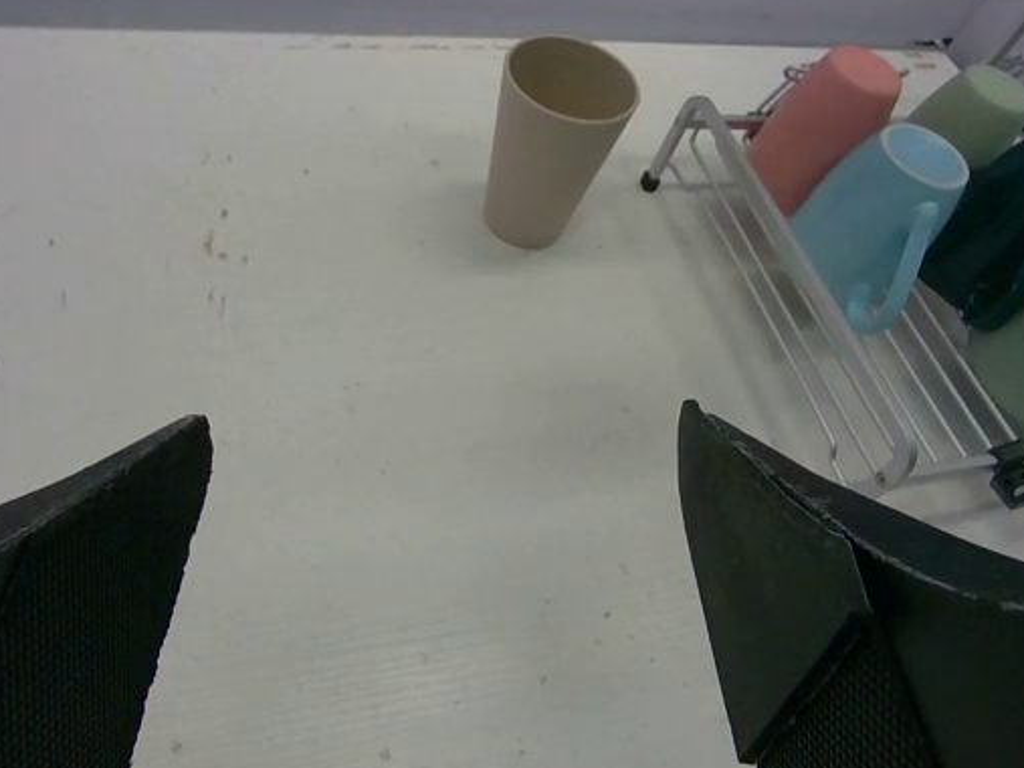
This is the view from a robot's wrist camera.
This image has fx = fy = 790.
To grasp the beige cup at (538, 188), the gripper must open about seven centimetres.
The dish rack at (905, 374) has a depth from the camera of fifty-seven centimetres.
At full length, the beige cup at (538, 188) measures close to fourteen centimetres.
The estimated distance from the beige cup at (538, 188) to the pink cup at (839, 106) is twenty-one centimetres.
